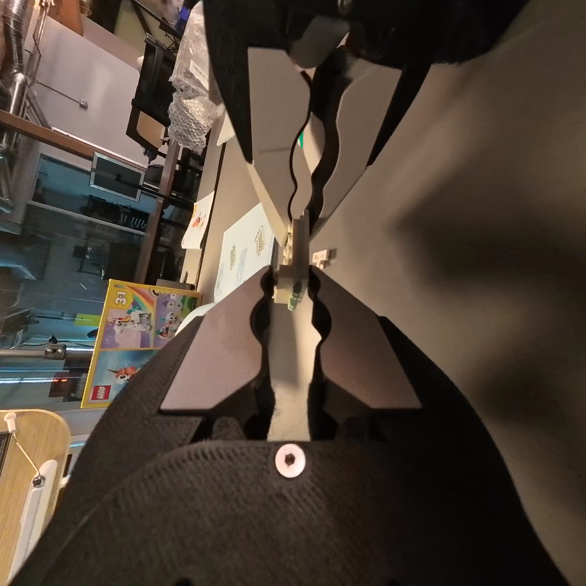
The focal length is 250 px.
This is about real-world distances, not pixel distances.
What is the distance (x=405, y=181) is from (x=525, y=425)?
0.142 m

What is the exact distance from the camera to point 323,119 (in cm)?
12.2

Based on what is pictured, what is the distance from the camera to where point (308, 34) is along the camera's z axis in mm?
103

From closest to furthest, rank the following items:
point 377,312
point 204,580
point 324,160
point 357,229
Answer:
point 204,580
point 324,160
point 377,312
point 357,229

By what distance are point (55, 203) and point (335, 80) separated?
678.9cm

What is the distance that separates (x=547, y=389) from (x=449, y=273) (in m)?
0.061

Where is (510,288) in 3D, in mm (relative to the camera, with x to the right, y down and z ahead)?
(96, -2, 108)

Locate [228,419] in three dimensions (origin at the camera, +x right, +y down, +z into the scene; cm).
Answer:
(-1.6, 3.1, 6.0)

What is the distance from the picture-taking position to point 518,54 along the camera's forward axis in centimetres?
12.2

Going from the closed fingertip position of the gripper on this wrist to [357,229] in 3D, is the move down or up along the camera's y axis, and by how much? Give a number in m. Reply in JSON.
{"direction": "up", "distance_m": 0.033}

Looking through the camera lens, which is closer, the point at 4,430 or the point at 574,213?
the point at 574,213

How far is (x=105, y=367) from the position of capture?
0.370 meters

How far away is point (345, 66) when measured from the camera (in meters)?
0.106

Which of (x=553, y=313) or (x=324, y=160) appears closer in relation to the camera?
(x=553, y=313)

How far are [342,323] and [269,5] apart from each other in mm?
109

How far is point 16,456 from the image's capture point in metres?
0.312

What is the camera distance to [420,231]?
14.6 centimetres

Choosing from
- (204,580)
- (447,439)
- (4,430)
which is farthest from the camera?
(4,430)

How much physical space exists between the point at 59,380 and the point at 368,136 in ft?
21.852

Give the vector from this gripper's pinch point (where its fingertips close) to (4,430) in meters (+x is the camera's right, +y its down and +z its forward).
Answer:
(-0.369, 0.191, 0.162)

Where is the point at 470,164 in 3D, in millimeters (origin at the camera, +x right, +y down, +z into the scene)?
(94, -68, 131)

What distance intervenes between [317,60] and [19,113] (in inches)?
242.23

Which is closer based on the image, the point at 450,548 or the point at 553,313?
the point at 450,548

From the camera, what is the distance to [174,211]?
11.997 feet

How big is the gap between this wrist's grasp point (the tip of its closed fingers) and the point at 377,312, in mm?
61

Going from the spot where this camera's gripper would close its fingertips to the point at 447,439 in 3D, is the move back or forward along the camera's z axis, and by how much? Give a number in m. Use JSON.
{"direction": "back", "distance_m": 0.094}

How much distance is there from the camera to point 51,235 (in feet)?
15.435
